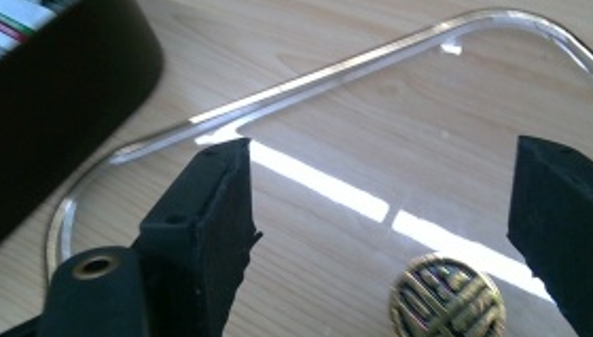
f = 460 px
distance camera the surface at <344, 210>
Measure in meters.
Close to 0.186 m.

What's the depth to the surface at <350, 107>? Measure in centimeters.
That's 21.3 cm.

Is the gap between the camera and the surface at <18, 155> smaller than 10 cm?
no

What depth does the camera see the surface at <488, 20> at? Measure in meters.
0.227 m, roughly.

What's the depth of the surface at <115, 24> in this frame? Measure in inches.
I'd say 8.1 in.

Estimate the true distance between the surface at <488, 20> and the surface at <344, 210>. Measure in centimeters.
Approximately 13.1 cm.

